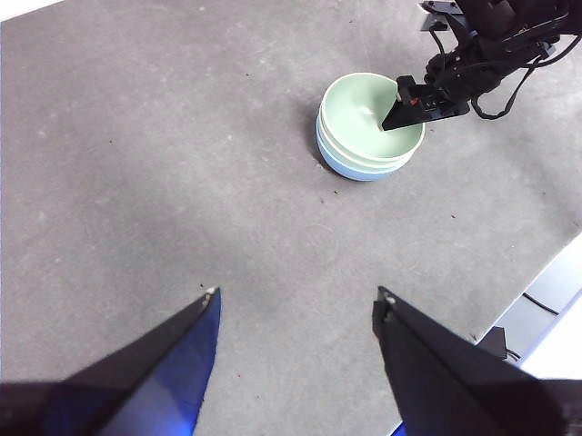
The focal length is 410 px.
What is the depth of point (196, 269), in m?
0.495
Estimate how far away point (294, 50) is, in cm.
69.2
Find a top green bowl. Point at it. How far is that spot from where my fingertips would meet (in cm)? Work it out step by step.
Where the fingertips would meet: pixel (297, 301), depth ≈ 13.3 cm
Top green bowl: pixel (358, 100), depth ≈ 59.3 cm
Ahead = object depth - fingertip depth = 59.3 - 13.3 = 46.0 cm
Right of the fingertips ≈ 8.8 cm
Down from the fingertips ≈ -19.7 cm
Total distance = √(ahead² + right² + down²) = √(46.0² + 8.8² + (-19.7)²) = 50.8 cm
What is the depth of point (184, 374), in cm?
10.0
